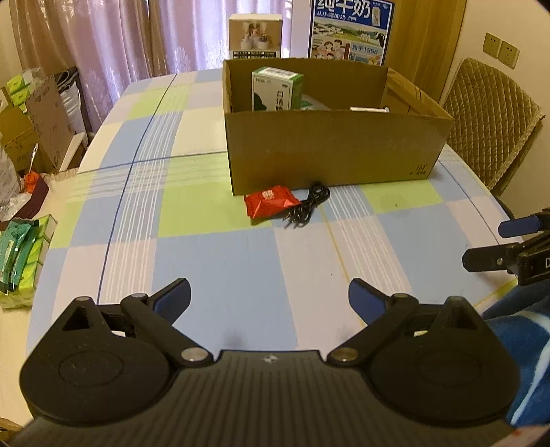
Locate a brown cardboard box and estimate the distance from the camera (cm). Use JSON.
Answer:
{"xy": [329, 151], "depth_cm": 31.1}

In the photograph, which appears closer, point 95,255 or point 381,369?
point 381,369

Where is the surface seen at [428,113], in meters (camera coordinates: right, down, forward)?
(0.262, -0.174, 0.341)

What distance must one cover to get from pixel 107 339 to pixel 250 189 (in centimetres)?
29.7

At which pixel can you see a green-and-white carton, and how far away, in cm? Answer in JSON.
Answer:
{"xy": [276, 89], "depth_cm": 26.8}

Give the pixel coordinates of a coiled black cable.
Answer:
(307, 206)

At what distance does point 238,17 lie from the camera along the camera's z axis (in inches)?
19.09

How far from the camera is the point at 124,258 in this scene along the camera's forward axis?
277 millimetres

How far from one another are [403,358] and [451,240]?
1.115 ft

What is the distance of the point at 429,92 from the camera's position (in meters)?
0.869

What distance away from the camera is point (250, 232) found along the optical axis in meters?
0.310

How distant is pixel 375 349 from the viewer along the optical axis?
0.202 feet

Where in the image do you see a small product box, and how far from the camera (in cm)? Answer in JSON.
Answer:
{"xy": [254, 35], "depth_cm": 51.2}

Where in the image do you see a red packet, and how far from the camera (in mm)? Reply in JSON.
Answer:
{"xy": [271, 201], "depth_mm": 313}

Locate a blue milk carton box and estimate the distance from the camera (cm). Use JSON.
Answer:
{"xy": [349, 31], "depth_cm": 54.5}

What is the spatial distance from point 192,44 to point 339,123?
1433 millimetres

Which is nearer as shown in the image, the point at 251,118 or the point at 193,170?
the point at 251,118

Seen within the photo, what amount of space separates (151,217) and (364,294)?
0.294m

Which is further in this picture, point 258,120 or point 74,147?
point 74,147

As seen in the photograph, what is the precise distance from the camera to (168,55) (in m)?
1.213

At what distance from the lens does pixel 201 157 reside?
40.4cm

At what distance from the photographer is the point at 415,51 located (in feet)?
2.335

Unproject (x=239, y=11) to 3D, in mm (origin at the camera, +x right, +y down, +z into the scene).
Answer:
(-181, -1196, 1117)
